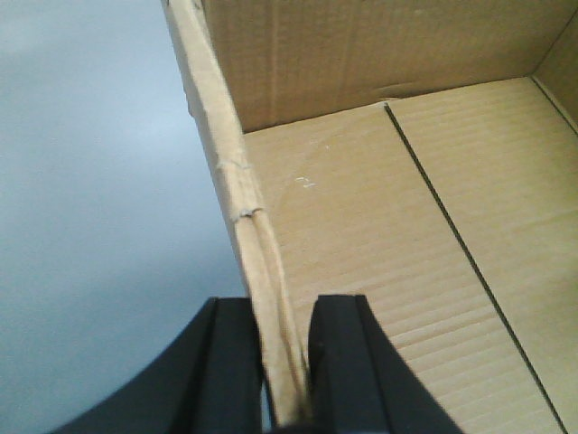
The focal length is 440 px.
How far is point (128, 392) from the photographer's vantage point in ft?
0.23

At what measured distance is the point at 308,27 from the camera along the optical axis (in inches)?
10.64

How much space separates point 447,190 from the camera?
13.14 inches

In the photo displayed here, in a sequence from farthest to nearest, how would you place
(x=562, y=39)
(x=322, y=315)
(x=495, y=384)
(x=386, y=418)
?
(x=562, y=39)
(x=495, y=384)
(x=322, y=315)
(x=386, y=418)

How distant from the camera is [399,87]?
34.9 centimetres

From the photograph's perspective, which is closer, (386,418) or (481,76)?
(386,418)

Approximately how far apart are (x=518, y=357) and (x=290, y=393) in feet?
0.84

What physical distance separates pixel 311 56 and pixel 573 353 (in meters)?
0.25

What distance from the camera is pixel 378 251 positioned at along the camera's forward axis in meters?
0.31

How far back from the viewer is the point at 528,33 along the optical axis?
338 millimetres

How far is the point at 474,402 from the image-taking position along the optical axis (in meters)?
0.27

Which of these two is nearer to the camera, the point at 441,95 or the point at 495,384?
the point at 495,384

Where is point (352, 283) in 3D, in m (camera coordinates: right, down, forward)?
(0.049, 0.057, 0.293)

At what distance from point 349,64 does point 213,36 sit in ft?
0.35

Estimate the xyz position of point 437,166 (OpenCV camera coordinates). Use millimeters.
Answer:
(122, -23, 342)

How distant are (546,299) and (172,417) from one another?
0.30 metres

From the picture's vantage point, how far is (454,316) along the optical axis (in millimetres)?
290

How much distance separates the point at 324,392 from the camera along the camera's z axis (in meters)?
0.07

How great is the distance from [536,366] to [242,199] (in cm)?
26.8

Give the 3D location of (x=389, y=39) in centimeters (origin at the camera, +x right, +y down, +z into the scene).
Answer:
(7.4, -10.6, 29.9)

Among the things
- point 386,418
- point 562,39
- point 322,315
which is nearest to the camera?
point 386,418

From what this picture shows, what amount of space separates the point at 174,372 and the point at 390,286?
0.24 meters

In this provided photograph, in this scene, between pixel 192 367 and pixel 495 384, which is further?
pixel 495 384
